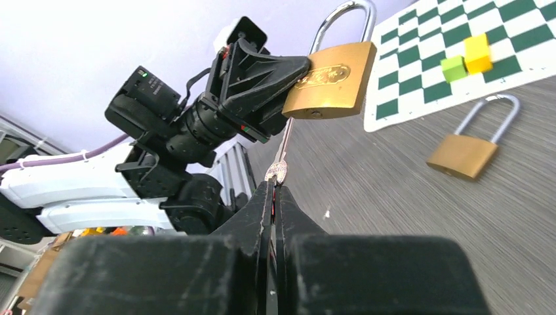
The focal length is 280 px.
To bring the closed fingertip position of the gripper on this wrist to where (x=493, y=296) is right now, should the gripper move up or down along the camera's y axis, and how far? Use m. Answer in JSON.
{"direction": "down", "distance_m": 0.097}

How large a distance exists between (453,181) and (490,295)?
120mm

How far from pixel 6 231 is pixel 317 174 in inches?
18.06

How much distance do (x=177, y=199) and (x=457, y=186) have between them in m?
0.35

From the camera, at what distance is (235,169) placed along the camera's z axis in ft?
2.19

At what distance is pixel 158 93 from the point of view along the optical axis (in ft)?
0.99

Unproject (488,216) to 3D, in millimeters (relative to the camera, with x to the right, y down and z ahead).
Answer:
(201, 55, 270)

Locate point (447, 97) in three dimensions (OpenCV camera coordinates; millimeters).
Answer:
(230, -84, 386)

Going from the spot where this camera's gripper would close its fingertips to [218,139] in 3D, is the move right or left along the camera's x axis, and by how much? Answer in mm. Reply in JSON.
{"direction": "left", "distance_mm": 64}

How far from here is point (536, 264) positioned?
0.23 metres

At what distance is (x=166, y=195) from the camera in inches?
14.70

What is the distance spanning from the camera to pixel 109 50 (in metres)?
0.58

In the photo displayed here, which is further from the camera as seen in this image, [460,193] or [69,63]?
[69,63]

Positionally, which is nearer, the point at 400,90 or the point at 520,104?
the point at 520,104

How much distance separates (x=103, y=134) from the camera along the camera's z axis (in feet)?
2.17

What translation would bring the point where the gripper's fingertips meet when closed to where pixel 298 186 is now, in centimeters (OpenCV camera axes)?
(3.5, 3.0, 33.5)

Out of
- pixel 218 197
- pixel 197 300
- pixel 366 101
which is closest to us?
pixel 197 300

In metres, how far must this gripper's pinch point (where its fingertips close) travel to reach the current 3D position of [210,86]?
0.16

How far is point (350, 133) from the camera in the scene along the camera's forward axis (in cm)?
47.6

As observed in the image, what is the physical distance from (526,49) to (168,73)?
623mm

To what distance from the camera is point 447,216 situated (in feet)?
0.97

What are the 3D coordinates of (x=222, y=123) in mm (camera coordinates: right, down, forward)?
(-53, -33, 262)

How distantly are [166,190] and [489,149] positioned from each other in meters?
0.37

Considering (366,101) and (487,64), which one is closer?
(487,64)

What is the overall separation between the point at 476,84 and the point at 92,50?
26.98 inches

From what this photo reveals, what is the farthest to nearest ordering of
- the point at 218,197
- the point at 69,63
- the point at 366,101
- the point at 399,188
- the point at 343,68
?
1. the point at 69,63
2. the point at 366,101
3. the point at 218,197
4. the point at 399,188
5. the point at 343,68

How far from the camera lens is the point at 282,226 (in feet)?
0.29
